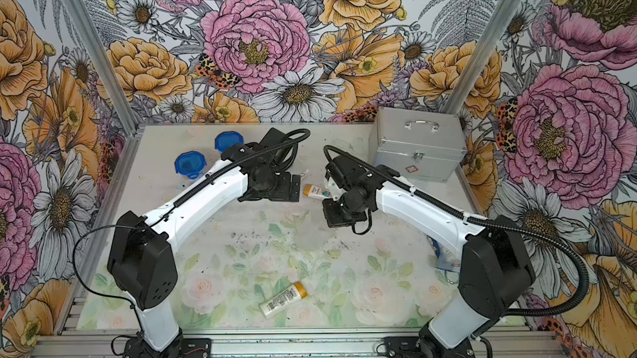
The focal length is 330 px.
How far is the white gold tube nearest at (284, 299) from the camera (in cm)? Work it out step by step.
Opposite edges: (263, 311), (306, 287)
True size ~ 12.3 cm
Size in the image = sqrt((306 - 263)**2 + (311 - 287)**2) = 49 px
Distance = focal length * true size / size in the image = 330 * 12.3 / 49 = 82.8 cm
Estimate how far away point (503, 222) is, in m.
0.478
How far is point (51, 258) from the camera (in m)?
0.826
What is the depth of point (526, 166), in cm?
87.2
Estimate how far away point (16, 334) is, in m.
0.711
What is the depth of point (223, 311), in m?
0.818
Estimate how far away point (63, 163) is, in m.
0.877
